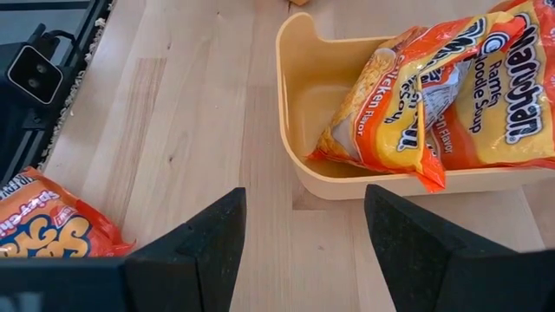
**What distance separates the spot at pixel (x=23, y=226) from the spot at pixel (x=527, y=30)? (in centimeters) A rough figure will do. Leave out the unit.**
36

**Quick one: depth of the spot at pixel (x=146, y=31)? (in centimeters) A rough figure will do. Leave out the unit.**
34

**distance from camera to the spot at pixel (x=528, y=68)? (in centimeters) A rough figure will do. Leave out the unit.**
16

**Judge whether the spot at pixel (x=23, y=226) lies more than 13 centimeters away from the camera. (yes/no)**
Yes

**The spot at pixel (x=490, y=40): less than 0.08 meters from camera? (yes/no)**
No

